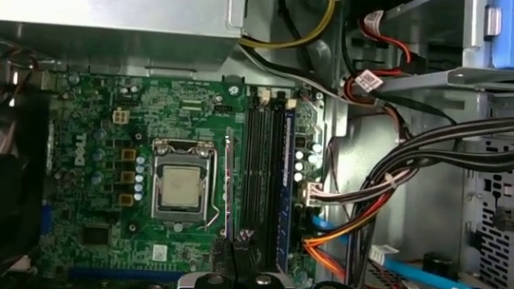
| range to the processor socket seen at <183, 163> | 307 mm |
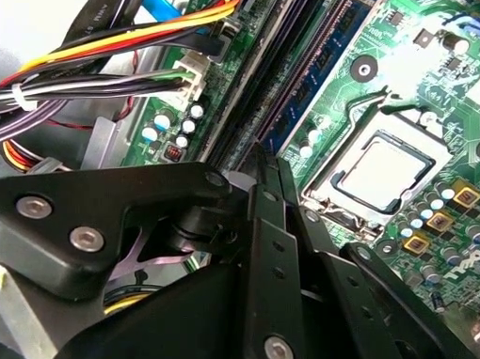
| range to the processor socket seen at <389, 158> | 181 mm |
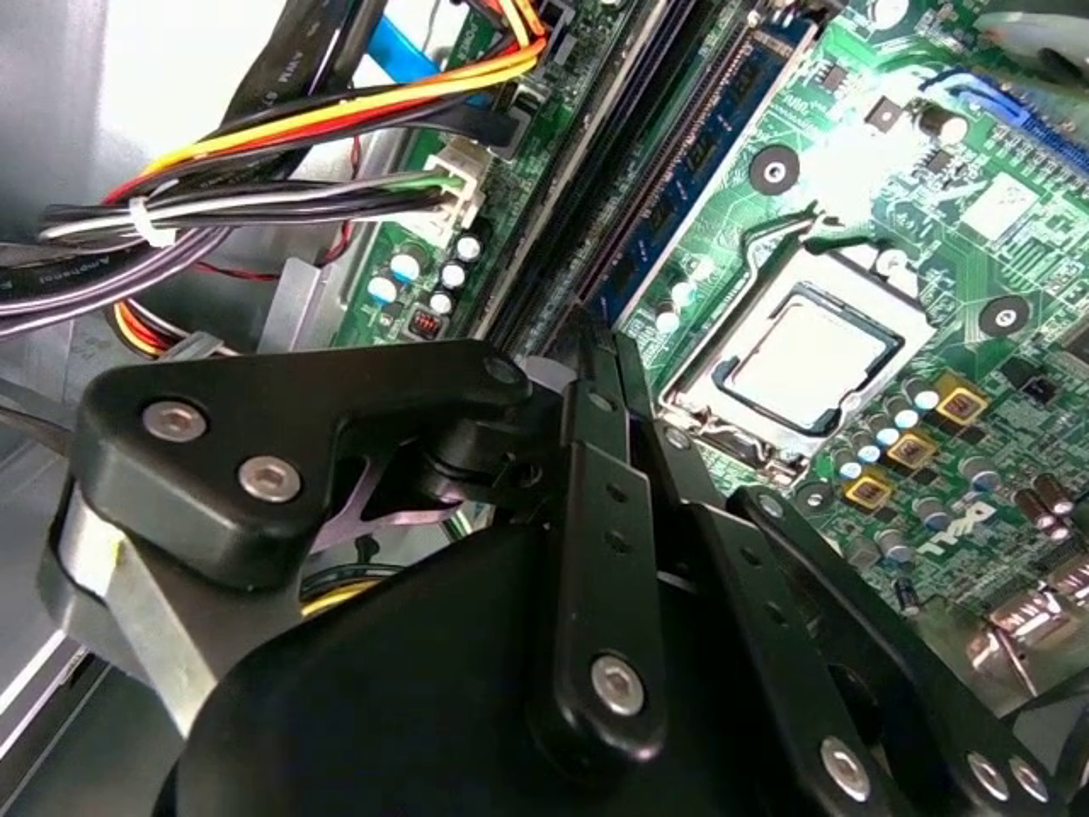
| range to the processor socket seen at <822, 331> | 178 mm |
